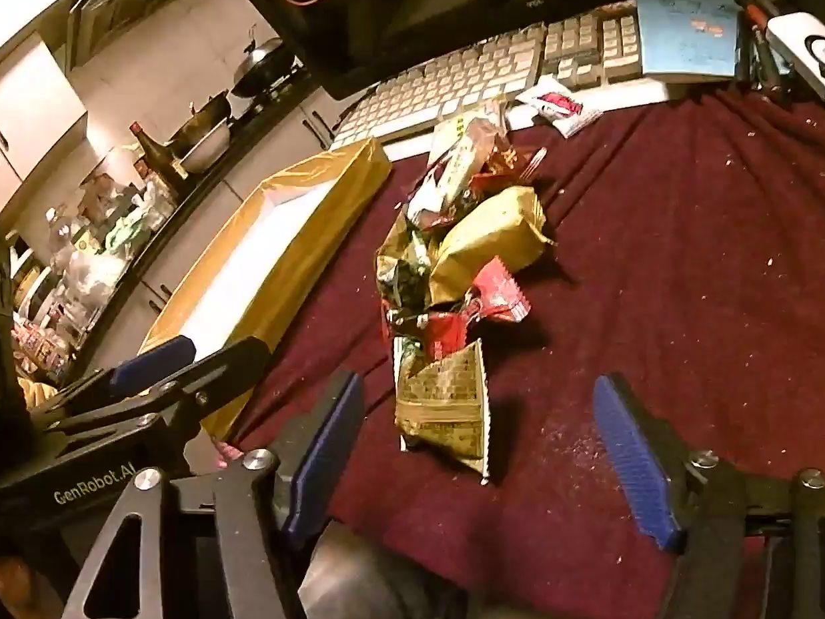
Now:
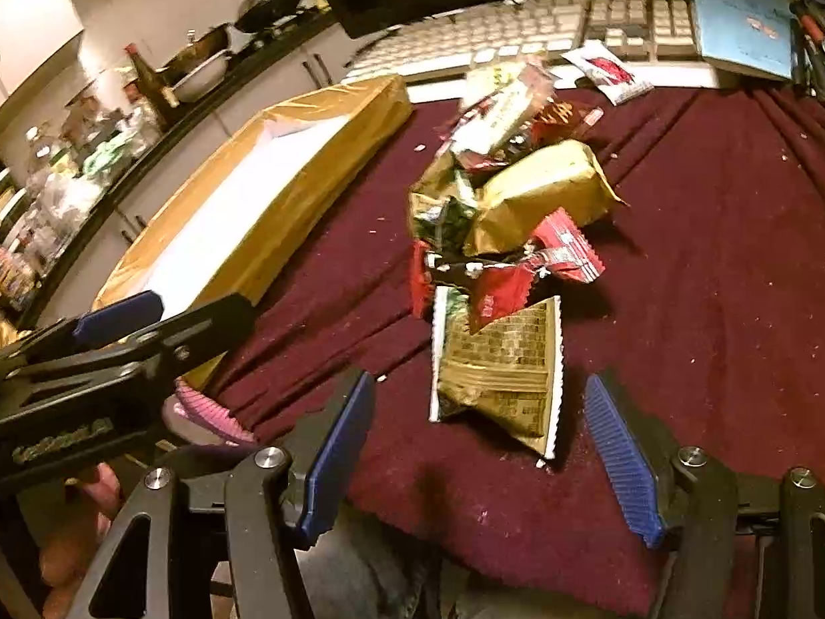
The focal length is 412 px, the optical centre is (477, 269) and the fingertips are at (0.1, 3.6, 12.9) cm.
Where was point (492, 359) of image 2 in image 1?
[427, 397]
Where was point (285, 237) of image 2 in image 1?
[284, 303]
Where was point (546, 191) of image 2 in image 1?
[483, 243]
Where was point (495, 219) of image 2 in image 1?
[443, 273]
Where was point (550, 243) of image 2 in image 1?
[486, 290]
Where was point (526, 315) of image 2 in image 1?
[457, 357]
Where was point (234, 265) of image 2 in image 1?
[242, 331]
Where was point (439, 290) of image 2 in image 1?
[396, 341]
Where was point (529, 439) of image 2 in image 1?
[470, 461]
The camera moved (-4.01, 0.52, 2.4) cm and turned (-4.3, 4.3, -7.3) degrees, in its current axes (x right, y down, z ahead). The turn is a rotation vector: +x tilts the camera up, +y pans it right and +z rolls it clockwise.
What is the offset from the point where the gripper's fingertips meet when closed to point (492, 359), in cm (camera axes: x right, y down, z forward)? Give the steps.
Same point in image 1: (427, 397)
Lens distortion: small
Without the rotation = (427, 397) rotated by (4.3, -4.3, 7.3) degrees = (383, 356)
Parallax in x = 383 - 492 = -109 px
Pixels from centre = 383 - 477 = -94 px
Depth = (focal length * move right - pixels from centre * move ahead) / parallax = (412 * (-4.01) - (-94) * 2.4) / (-109) = (-1652.12 - (-225.6)) / (-109) = -1426.52 / (-109) = 13.1 cm
Right of the camera = (x - centre x) * depth / focal length = (492 - 477) * 13.1 / 412 = 0.5 cm
Down from the camera = (y - centre y) * depth / focal length = (359 - 269) * 13.1 / 412 = 2.9 cm
From the fingertips = (right, down, depth) - fingertips = (0.5, 2.9, 13.1) - (0.1, 3.6, 12.9) = (0.4, -0.7, 0.2) cm
Between the fingers? yes
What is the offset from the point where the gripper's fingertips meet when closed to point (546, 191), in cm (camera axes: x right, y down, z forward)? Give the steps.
Same point in image 1: (483, 243)
Lens distortion: small
Without the rotation = (483, 243) rotated by (4.3, -4.3, 7.3) degrees = (457, 211)
Parallax in x = 457 - 546 = -89 px
Pixels from centre = 457 - 477 = -20 px
Depth = (focal length * move right - pixels from centre * move ahead) / parallax = (412 * (-4.01) - (-20) * 2.4) / (-89) = (-1652.12 - (-48)) / (-89) = -1604.12 / (-89) = 18.0 cm
Right of the camera = (x - centre x) * depth / focal length = (546 - 477) * 18.0 / 412 = 3.0 cm
Down from the camera = (y - centre y) * depth / focal length = (191 - 269) * 18.0 / 412 = -3.4 cm
From the fingertips = (right, down, depth) - fingertips = (3.0, -3.4, 18.0) - (0.1, 3.6, 12.9) = (2.9, -7.0, 5.1) cm
Between the fingers? no
